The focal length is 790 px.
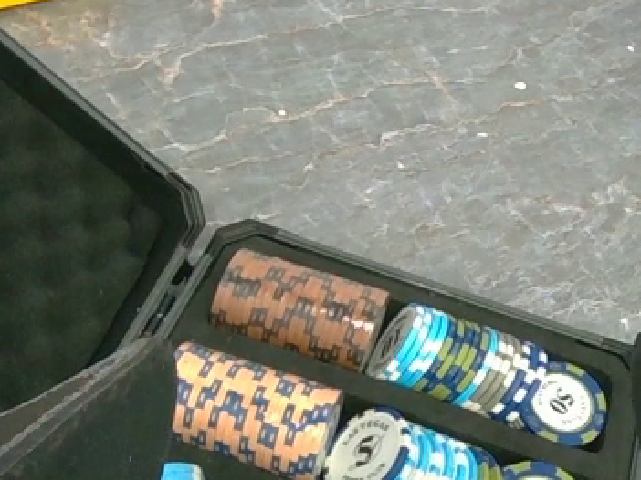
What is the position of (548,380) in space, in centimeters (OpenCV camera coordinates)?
(9.9, 6.1, 33.1)

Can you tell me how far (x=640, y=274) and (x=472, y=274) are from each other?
9.8 cm

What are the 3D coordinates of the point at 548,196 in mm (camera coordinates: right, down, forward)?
(136, -26, 458)

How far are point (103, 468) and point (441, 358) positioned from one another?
21.8 cm

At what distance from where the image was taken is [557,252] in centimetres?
43.4

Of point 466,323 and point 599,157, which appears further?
point 599,157

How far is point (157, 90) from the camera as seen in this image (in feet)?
1.605

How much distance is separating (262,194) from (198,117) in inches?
2.68

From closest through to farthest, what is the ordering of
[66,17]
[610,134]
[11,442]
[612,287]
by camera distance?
1. [11,442]
2. [612,287]
3. [610,134]
4. [66,17]

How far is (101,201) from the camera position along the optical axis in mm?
356

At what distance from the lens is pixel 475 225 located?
44.2 centimetres

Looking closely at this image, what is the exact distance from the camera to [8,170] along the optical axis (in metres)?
0.340

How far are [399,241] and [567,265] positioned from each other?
9.5 cm

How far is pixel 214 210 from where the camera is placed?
1.443 feet

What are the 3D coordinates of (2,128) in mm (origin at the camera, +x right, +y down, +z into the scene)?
(-129, -46, 342)

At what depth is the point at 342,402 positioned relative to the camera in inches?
12.54

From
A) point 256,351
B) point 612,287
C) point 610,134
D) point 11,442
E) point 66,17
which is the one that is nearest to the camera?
point 11,442

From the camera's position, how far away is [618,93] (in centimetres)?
51.2

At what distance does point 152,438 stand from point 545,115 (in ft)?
1.355

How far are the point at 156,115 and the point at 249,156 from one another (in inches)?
2.43

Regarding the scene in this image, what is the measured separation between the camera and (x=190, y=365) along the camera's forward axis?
31.2 centimetres

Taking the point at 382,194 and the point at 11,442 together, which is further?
the point at 382,194

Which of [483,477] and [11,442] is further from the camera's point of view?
[483,477]
